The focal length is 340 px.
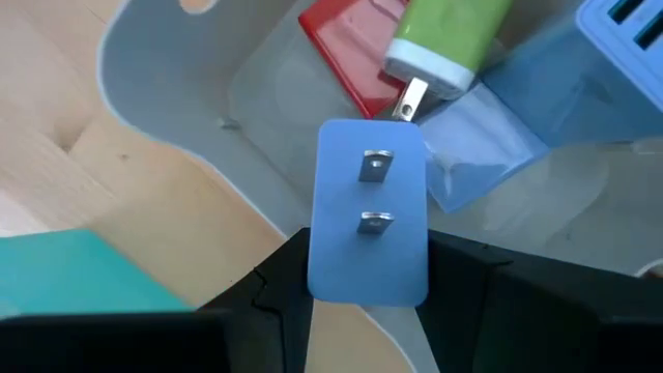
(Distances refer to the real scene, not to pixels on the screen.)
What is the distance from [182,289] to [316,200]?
160 mm

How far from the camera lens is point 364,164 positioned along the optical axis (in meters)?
0.073

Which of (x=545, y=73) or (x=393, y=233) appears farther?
(x=545, y=73)

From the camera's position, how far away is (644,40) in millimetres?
86

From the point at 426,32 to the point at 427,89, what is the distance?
22 mm

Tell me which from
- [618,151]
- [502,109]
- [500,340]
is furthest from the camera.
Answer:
[618,151]

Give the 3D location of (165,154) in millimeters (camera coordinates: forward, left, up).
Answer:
(192, 95, 18)

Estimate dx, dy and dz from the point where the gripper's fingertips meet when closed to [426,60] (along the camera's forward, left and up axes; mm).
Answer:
(2, -21, 60)

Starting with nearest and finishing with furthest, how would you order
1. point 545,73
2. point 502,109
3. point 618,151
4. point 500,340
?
point 500,340, point 545,73, point 502,109, point 618,151

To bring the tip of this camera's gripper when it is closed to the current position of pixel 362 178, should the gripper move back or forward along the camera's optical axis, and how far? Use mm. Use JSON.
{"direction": "back", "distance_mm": 30}

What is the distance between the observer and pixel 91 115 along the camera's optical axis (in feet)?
0.636

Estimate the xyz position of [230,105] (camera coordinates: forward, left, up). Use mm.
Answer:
(182, 54, 44)

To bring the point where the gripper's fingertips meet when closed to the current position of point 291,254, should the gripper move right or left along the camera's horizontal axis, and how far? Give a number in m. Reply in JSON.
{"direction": "left", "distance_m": 0.020}

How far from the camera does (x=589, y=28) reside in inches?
3.40

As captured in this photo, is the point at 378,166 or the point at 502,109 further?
the point at 502,109

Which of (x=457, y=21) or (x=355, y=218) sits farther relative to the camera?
(x=457, y=21)

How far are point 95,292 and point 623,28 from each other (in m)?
0.229

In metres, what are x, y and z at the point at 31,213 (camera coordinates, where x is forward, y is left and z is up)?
(0.206, 0.186, -0.017)

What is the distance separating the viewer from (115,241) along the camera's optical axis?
0.203m

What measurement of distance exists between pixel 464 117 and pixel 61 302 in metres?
0.196

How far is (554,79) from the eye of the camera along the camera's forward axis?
0.106 metres

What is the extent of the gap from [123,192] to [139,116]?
0.108 meters

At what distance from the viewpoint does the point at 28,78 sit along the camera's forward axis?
0.640 ft

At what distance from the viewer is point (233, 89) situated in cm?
18.1

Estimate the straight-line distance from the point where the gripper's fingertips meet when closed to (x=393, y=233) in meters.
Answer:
0.031

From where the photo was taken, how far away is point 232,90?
0.181 metres

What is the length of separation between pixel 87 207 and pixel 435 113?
20.6 cm
